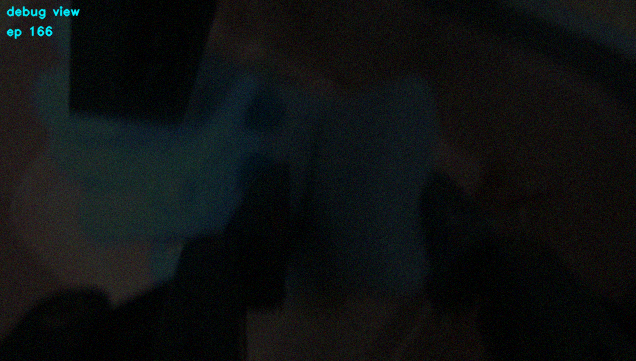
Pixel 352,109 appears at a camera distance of 0.102 meters.
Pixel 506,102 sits 0.104 meters from the camera.
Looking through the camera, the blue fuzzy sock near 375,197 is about 0.086 meters away.
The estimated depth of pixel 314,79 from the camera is 0.178 meters.
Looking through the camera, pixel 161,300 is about 0.065 meters away.
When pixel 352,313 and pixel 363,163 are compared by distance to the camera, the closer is pixel 363,163.
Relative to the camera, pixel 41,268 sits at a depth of 0.181 meters.
